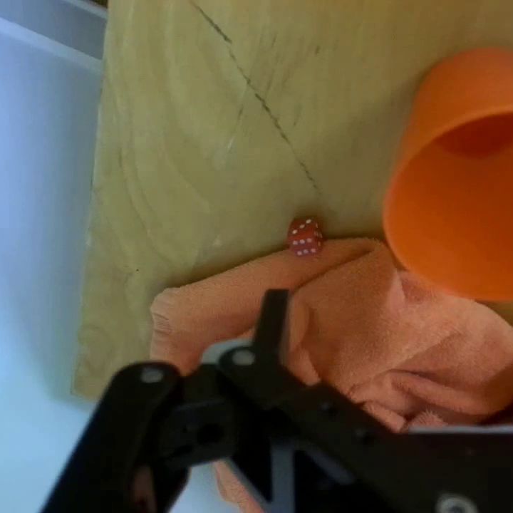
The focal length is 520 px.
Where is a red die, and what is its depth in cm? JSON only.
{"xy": [306, 238], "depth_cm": 27.8}
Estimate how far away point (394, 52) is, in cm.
22.3
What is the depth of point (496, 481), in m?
0.084
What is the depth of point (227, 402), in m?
0.113
